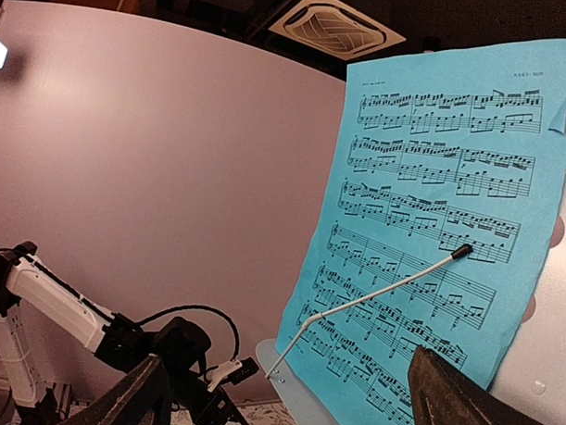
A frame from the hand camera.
### How much depth separates the blue sheet near [433, 259] from point [44, 294], in inches? Number only.
7.1

### Is it the case that point [93, 350] is closer to the camera than point [536, 119]? True or false?
False.

### Looking at this photo, is point [273, 8] or point [94, 120] farther from where the picture was taken?
point [273, 8]

### Checking: how far is point [207, 181] from my camera right now, in inches? Number only.
27.8

### How far from the camera would you say point [137, 162] is, in inches? Number only.
24.9

